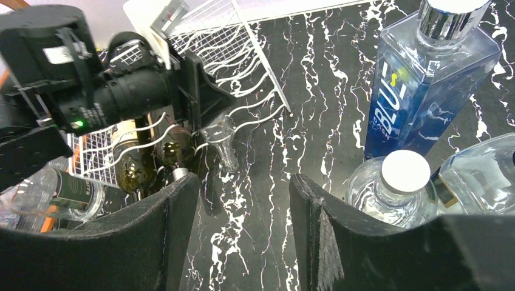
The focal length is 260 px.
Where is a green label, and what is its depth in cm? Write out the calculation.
Pixel: (74, 189)
Endpoints: (56, 187), (91, 195)
Apparent size = √((91 - 56)² + (195 - 187)²) = 36 px
Physical size ≈ 6.7 cm
Distance from the camera = focal length · physical size / apparent size = 260 · 6.7 / 36 = 48.4 cm
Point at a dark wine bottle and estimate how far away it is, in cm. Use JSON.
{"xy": [135, 168], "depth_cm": 49.2}
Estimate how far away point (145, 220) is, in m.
0.080
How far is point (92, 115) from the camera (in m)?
0.265
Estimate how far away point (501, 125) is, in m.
0.391
